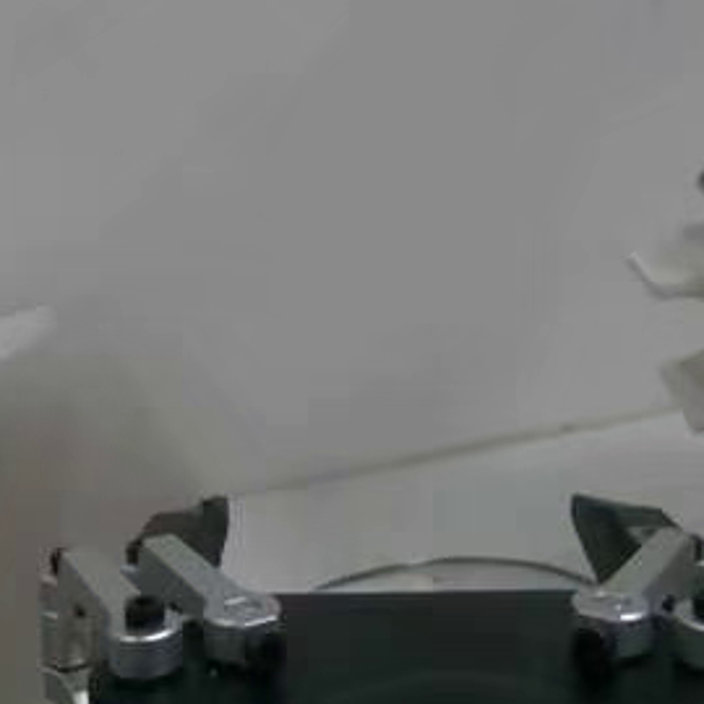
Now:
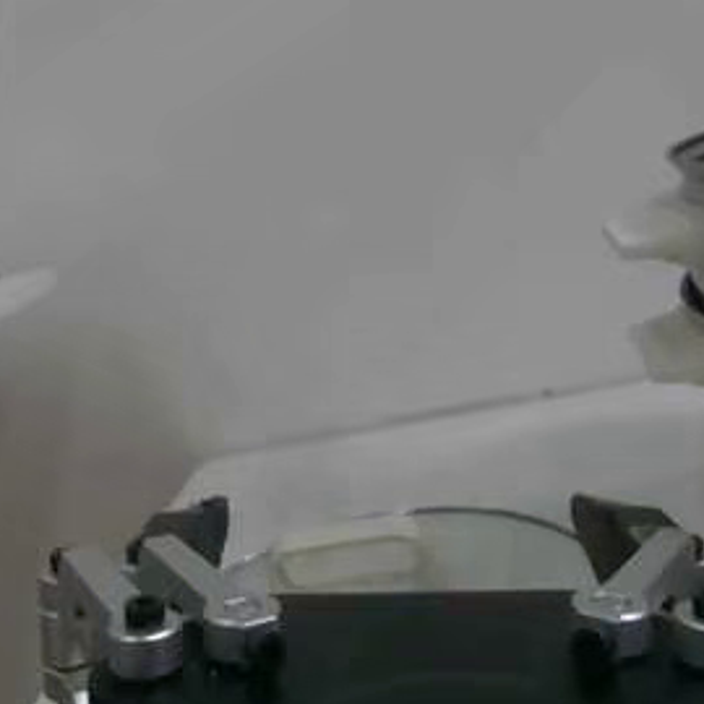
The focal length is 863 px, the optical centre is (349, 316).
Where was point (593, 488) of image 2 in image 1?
hidden
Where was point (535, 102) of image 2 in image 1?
[547, 125]
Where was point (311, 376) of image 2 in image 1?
[319, 414]
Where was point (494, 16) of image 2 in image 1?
[501, 37]
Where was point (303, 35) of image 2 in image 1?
[304, 61]
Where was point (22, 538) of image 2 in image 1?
[22, 587]
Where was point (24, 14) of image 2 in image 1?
[15, 46]
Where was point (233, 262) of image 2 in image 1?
[235, 297]
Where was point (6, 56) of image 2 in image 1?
out of view
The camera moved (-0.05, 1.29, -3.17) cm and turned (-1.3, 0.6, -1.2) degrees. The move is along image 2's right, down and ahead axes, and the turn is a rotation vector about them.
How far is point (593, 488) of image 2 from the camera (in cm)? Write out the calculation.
Same point in image 1: hidden, so can't triangulate
Depth ≈ 57.6 cm
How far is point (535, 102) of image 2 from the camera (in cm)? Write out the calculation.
Same point in image 1: (547, 125)
Lens distortion: small
With the camera's turn undone = (547, 125) rotated by (1.3, -0.6, 1.2) degrees = (543, 109)
Parallax in x = 543 − 535 = 8 px, too small to triangulate
Depth ≈ 70.6 cm
